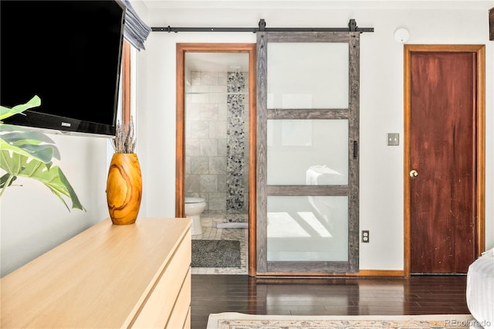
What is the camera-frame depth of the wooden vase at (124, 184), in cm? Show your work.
Edge pixels: (124, 153), (124, 225)
Actual size parallel to the image plane ~ 36.5 cm
Apparent size = 225 - 153 = 72 px
Focal length ~ 370 px
Distance = focal length * actual size / apparent size = 370 * 36.5 / 72 = 187.6 cm
